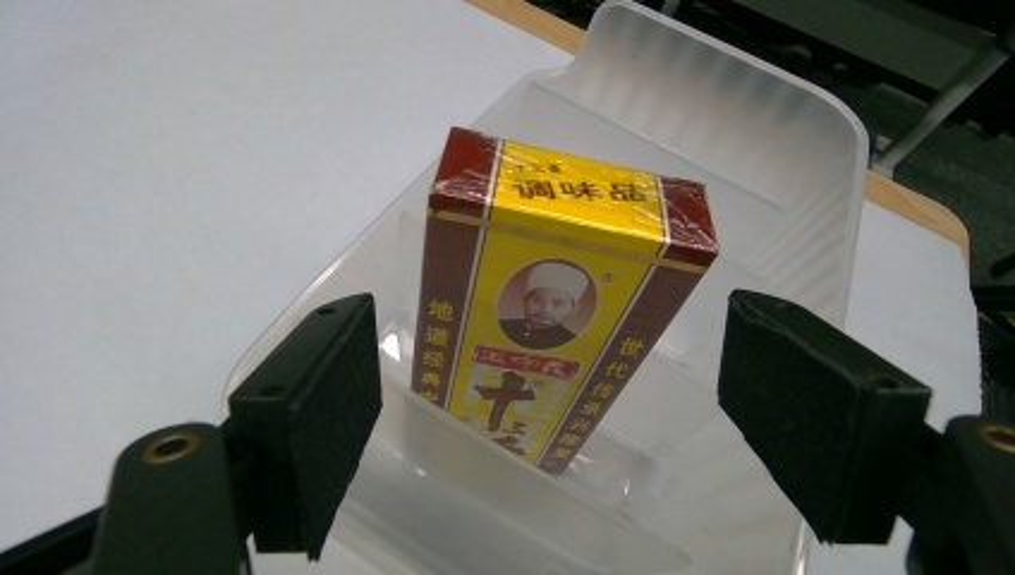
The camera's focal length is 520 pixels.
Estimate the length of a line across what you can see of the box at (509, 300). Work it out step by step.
Real size ≈ 5.9 cm
Edges: (422, 281), (658, 335)
Apparent size = √((658 - 422)² + (335 - 281)²) = 242 px
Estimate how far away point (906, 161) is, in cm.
161.9
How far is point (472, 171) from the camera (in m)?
0.11
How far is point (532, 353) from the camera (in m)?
0.14
